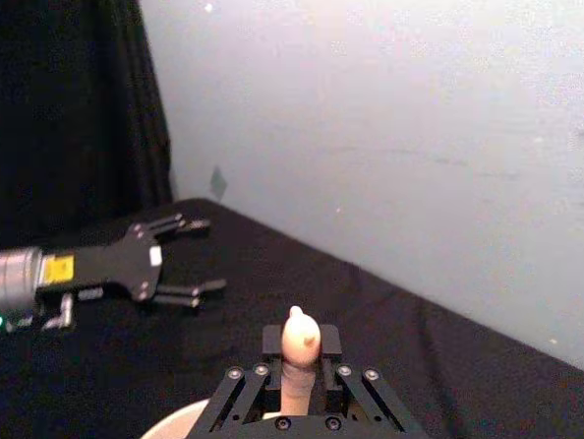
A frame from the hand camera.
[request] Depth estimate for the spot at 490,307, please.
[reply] Roughly 17.0 inches from the viewpoint.
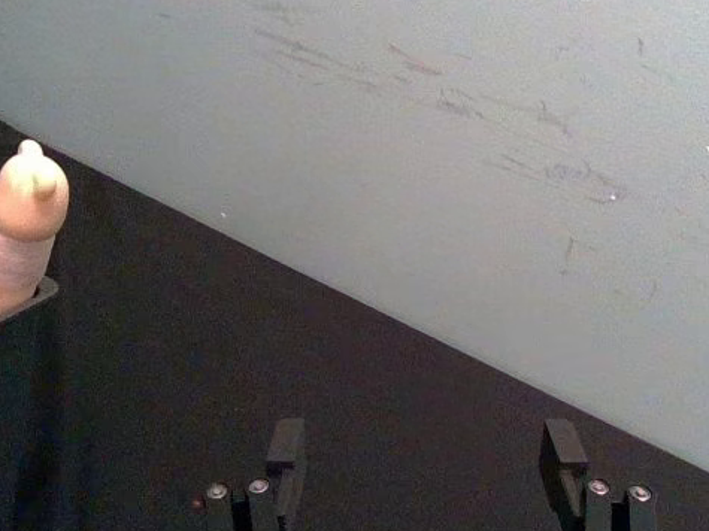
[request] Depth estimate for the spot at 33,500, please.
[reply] Roughly 10.1 inches from the viewpoint.
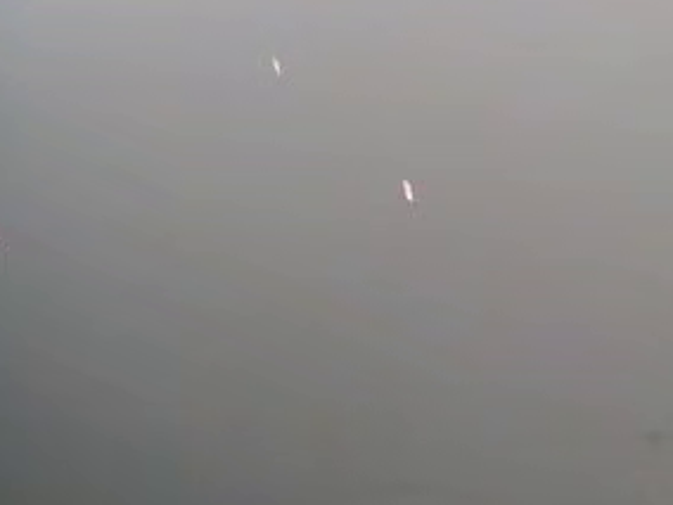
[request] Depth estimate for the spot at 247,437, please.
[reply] Roughly 25.6 inches from the viewpoint.
